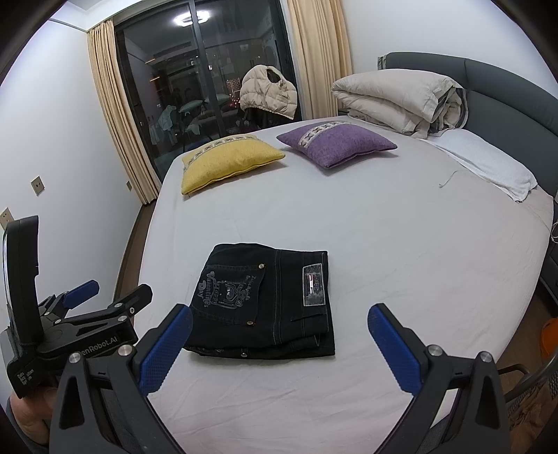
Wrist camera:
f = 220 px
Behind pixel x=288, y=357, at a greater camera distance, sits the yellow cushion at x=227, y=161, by 0.48 meters.
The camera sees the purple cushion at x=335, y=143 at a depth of 0.78 meters.
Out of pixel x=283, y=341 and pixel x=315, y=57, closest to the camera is pixel x=283, y=341.
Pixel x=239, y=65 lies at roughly 1.96 meters from the camera.
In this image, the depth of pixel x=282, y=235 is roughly 0.54 meters.
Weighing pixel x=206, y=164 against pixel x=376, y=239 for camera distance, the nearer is pixel x=376, y=239.
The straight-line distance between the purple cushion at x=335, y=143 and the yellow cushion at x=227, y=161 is 0.44 meters.
